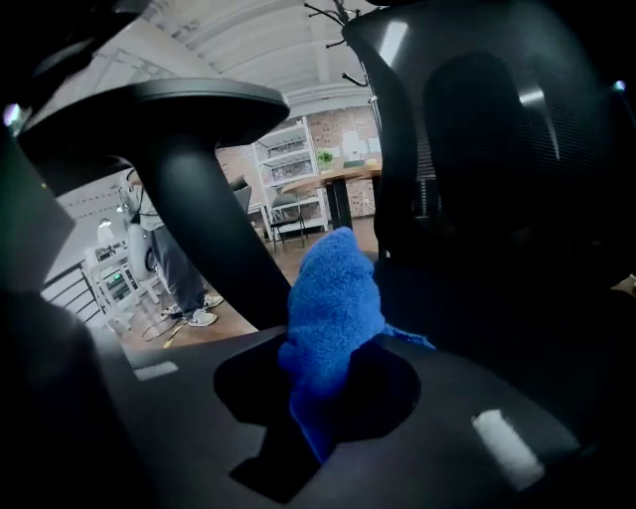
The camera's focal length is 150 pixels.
### How far is the point at x=295, y=334 from where the picture was taken (mm)? Return JSON.
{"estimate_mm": 72}

### So how far away from us is the point at x=283, y=158 in this picture (mm)? Return JSON.
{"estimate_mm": 2269}

### Which of these is closer to the viewer: the point at x=326, y=315 or the point at x=307, y=230? Return JSON.
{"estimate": "point at x=326, y=315"}

### What is the depth value of the point at x=426, y=158 (mm)? Return JSON.
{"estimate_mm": 137}

### Work out how far the point at x=430, y=141 is from the camera's viewpoint. I need it in mm. Return JSON.
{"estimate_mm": 123}

### I'd like to know the distance between the point at x=426, y=158 and the point at x=307, y=230. I need it in mm. Return JSON.
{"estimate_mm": 2352}

### the depth at the point at x=412, y=169 (mm)? Return JSON.
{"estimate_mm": 154}

### Quick check: how far is the point at x=430, y=141 from the point at x=326, y=315 (mm)? Return JSON.
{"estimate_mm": 204}

